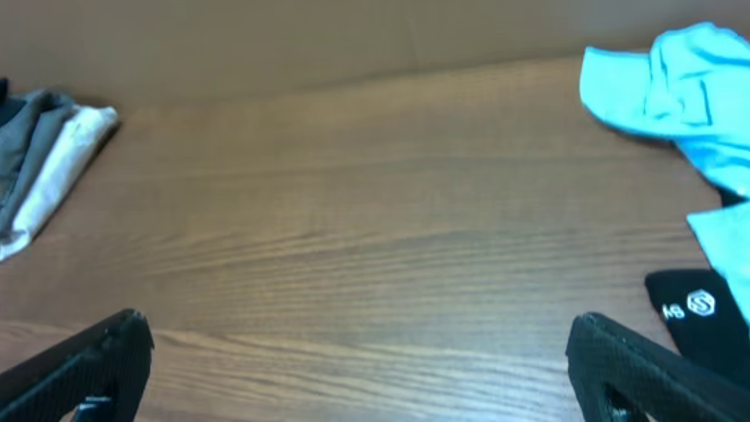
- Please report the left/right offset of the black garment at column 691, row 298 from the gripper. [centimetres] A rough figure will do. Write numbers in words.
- Right: twenty-six centimetres
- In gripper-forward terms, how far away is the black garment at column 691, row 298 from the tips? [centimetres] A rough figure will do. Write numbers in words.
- Twenty centimetres
